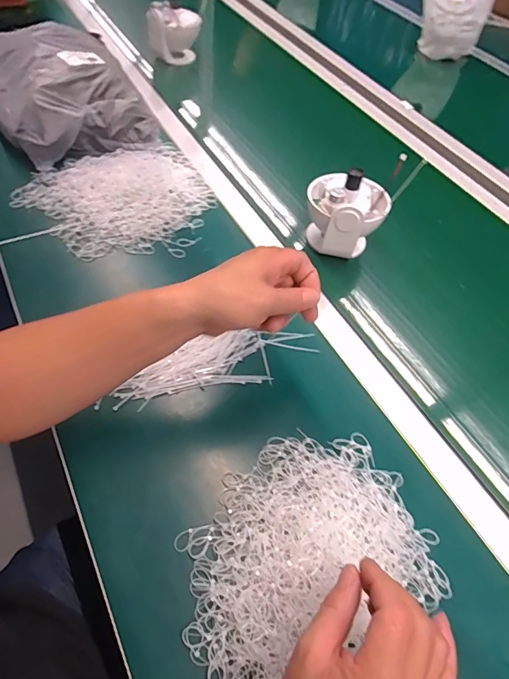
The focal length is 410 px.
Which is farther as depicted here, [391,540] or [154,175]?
[154,175]

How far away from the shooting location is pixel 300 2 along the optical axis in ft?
5.318

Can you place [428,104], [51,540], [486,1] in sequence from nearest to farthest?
[51,540] → [486,1] → [428,104]

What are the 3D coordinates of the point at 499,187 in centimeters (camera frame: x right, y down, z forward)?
(46.5, -28.5, 82.8)

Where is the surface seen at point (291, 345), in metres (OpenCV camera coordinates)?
(0.046, 0.010, 0.532)

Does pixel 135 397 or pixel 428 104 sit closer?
pixel 135 397

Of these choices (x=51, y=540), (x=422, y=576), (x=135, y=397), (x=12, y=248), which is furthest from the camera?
(x=12, y=248)

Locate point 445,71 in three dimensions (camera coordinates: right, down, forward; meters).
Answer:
(0.526, -0.735, 1.228)

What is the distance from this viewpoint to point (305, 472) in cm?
41.5

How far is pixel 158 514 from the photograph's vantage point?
1.301 feet

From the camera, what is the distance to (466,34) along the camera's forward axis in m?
1.121

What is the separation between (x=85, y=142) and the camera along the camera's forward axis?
0.732 m

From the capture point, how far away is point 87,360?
0.353 metres

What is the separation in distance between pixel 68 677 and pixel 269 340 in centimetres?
39.9

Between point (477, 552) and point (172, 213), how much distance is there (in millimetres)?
597

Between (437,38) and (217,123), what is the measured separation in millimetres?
851

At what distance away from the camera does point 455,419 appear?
0.514 m

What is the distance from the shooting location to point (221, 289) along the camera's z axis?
13.59 inches

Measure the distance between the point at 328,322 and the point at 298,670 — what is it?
1.710ft

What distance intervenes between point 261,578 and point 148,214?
1.758 ft

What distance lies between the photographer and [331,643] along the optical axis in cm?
25.3

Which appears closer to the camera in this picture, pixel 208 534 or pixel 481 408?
pixel 208 534

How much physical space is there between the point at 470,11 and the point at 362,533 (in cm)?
129.5
